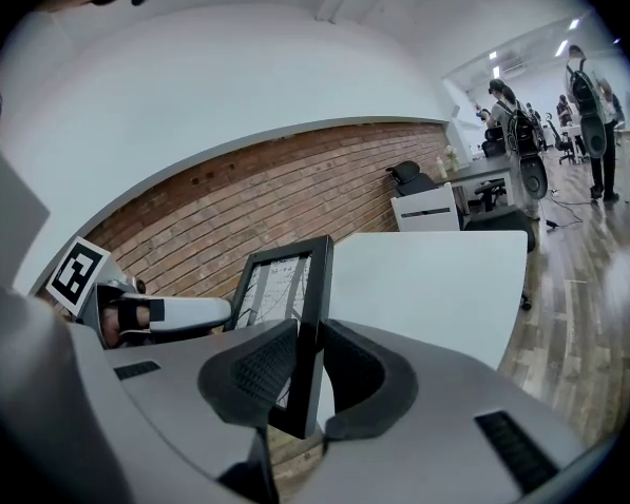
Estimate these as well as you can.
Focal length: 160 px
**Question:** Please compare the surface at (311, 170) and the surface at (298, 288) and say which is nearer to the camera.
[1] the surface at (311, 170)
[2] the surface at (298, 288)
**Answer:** 2

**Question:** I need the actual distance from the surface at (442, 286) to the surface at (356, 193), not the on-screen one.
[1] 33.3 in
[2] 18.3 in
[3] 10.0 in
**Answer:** 1

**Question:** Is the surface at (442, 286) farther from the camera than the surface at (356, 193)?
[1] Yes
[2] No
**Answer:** 2

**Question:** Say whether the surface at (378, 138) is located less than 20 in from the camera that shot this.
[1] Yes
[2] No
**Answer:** 2

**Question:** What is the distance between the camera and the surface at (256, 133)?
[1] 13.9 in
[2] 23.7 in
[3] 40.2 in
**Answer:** 2

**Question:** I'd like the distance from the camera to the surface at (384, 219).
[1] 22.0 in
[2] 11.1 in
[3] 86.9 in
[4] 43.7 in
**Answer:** 4

